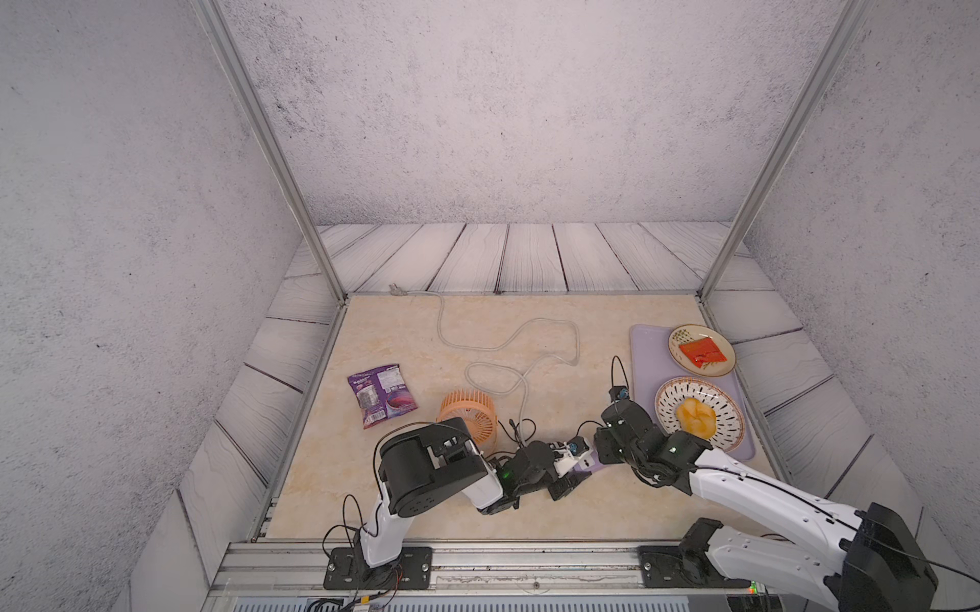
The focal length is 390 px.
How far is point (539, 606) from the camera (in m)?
0.710
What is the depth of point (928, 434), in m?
0.619
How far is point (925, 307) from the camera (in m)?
0.616
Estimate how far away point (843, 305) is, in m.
0.766
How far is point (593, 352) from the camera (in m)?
1.090
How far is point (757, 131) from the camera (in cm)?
89.1
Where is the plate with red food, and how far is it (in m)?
(701, 351), 1.059 m
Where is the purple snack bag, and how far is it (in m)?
(383, 393), 0.971 m
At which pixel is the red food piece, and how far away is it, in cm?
(702, 351), 105.9 cm
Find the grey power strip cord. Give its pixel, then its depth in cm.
(485, 374), 104.5 cm
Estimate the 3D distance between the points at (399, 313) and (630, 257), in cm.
73.1
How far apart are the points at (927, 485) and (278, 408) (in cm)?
126.6
